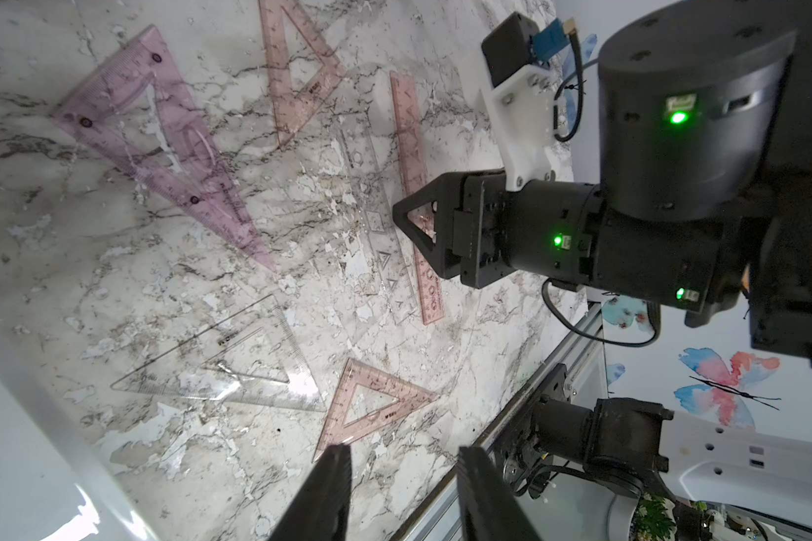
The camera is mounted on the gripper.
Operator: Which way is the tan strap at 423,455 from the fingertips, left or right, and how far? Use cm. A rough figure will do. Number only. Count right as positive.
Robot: Not found
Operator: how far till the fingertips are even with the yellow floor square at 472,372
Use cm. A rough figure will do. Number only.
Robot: Yellow floor square not found
